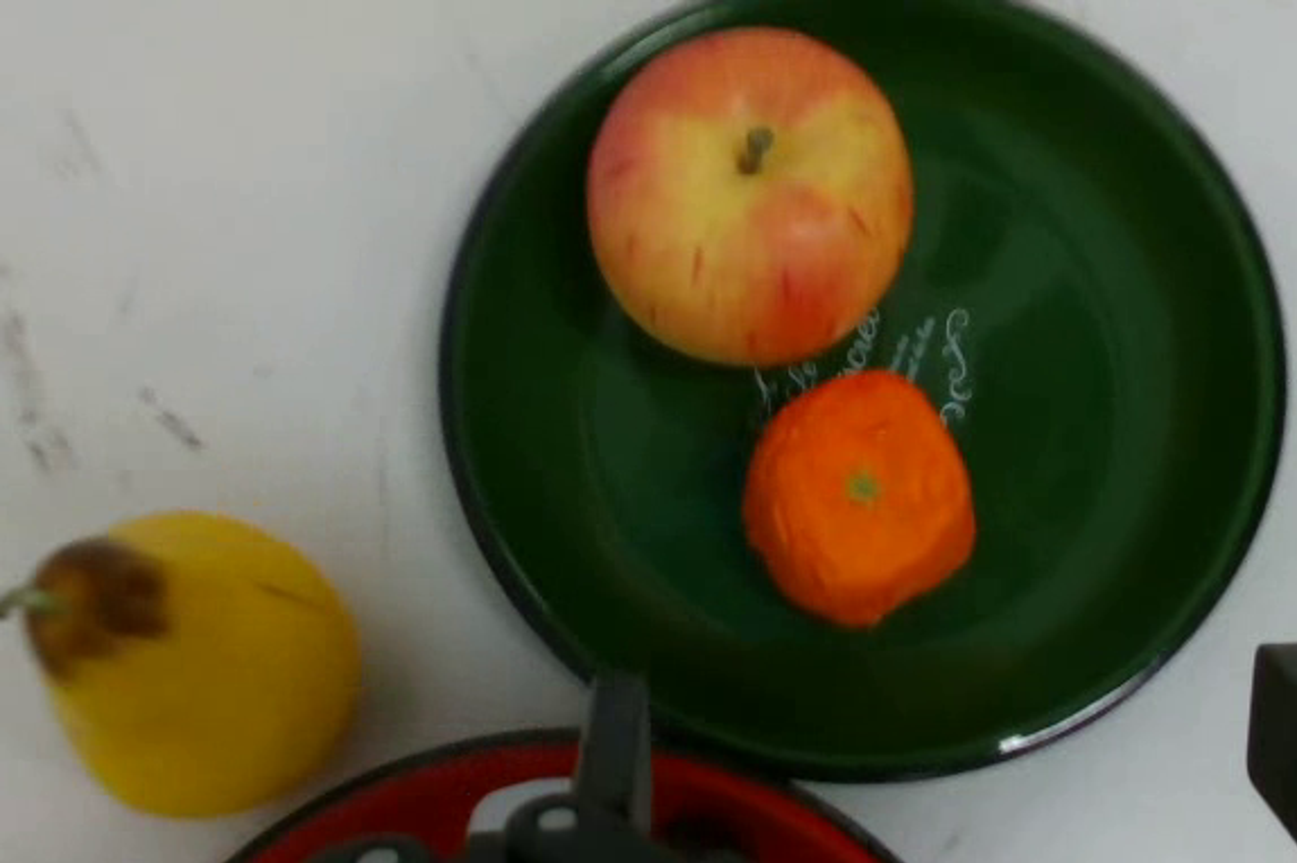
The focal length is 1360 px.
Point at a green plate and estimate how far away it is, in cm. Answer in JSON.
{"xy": [1130, 294], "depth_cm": 38.3}
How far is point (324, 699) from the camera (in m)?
0.332
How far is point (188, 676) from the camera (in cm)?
30.2
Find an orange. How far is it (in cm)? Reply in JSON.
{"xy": [859, 498], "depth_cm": 33.1}
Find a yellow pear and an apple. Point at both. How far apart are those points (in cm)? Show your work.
Yellow pear: at (193, 669), depth ≈ 30.2 cm
Apple: at (753, 193), depth ≈ 32.3 cm
Difference across the image ≈ 16.6 cm
Depth difference = 32.3 - 30.2 = 2.1 cm
Total distance = sqrt(difference across the image^2 + depth difference^2) = sqrt(16.6^2 + 2.1^2) = 16.7 cm
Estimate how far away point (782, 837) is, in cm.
32.9
